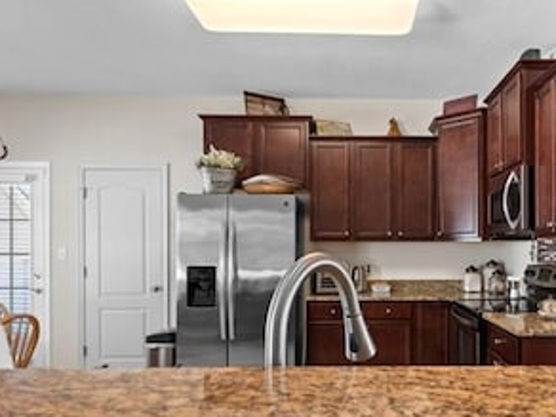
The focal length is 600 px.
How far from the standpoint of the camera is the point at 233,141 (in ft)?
16.6

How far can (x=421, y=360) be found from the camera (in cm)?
459

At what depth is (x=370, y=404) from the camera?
0.75 meters

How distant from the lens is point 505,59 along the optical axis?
4.15 meters

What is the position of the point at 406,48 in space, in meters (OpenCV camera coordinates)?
(0.87, -1.07, 4.01)

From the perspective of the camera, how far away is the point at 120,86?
5348 millimetres

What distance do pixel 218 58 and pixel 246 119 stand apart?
28.3 inches

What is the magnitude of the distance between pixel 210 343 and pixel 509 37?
9.63 ft

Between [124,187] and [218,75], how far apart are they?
4.78 feet

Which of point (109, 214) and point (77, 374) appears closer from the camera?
point (77, 374)

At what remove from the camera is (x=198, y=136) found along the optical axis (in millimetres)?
5576

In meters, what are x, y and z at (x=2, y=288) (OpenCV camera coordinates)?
(-2.40, 0.73, 5.73)

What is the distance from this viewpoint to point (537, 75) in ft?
11.0

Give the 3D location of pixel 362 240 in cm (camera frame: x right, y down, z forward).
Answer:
(73, 28, 504)

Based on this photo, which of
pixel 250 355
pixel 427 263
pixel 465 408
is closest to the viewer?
pixel 465 408

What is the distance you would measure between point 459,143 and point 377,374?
3.99m

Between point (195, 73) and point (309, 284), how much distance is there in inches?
76.5

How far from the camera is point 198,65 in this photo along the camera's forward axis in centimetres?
465

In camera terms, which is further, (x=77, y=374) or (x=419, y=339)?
(x=419, y=339)

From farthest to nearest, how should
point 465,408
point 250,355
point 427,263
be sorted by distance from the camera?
1. point 427,263
2. point 250,355
3. point 465,408

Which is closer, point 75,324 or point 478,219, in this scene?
point 478,219

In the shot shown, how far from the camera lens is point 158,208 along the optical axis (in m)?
5.58

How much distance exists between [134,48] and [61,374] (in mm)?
3599
